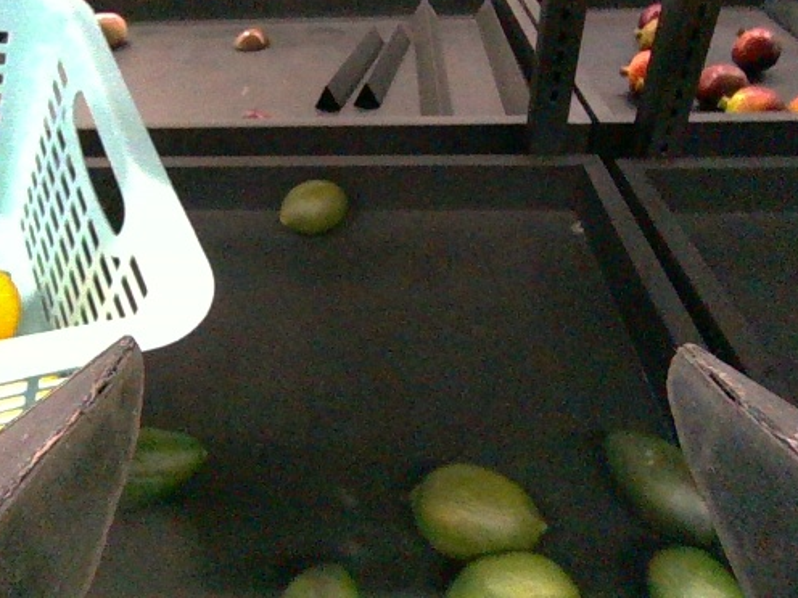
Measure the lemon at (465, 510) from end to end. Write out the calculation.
Real size ≈ 8.4 cm
Edge pixels: (415, 518), (531, 500)
Size in the image = √((531 − 415)² + (518 − 500)²) = 117 px
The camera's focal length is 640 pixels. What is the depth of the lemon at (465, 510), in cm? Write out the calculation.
Depth = focal length × real size ÷ size in the image = 640 × 8.4 ÷ 117 = 45.9 cm
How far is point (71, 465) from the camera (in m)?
0.077
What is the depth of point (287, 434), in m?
0.563
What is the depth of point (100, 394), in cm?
8.4
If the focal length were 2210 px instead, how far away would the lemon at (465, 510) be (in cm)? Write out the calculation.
Depth = focal length × real size ÷ size in the image = 2210 × 8.4 ÷ 117 = 158.7 cm
